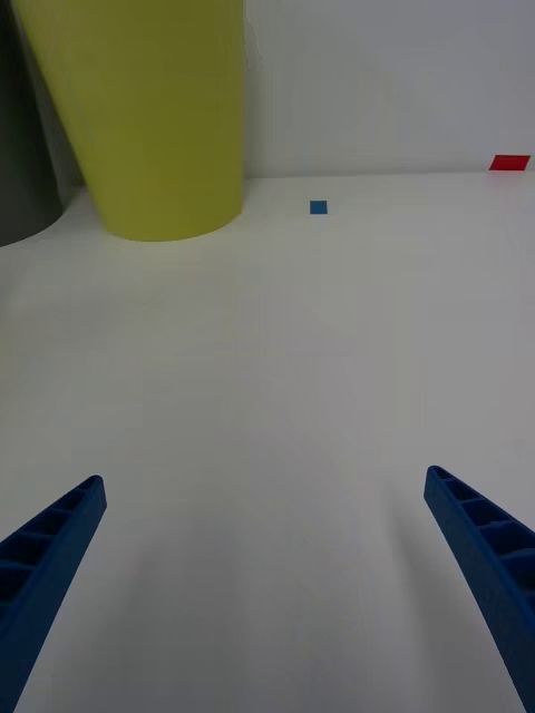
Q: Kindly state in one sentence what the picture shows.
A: The picture shows two blue gripper fingers over a mostly empty white surface, with a yellow container and a dark gray container in the background.
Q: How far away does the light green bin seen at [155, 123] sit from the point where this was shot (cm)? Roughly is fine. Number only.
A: 37
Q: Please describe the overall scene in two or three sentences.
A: A smooth white surface extends toward a white wall, with a yellow tapered container and a dark gray container standing at the upper left. A small blue square marking and a red marking are visible toward the back. Two blue, ribbed gripper fingers enter the view from the lower left and lower right.
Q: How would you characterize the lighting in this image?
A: Rather dim, with soft shadows.
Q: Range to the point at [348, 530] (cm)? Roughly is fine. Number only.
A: 20
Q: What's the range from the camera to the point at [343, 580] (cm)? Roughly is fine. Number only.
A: 18
